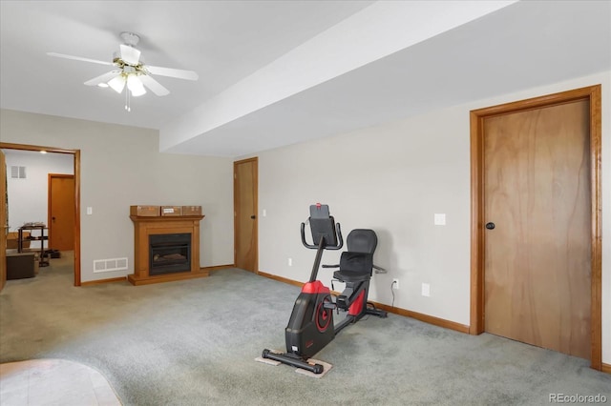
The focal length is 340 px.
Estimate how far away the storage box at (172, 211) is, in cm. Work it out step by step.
Opposite edges: (160, 211), (182, 211)
Real size ≈ 35.2 cm
Apparent size = 182 − 160 = 22 px
Distance from the camera = focal length × real size ÷ apparent size = 340 × 35.2 ÷ 22 = 544.0 cm
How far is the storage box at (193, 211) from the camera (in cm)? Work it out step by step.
Opposite edges: (182, 210), (202, 210)
Real size ≈ 33.8 cm
Apparent size = 202 − 182 = 20 px
Distance from the camera = focal length × real size ÷ apparent size = 340 × 33.8 ÷ 20 = 574.6 cm
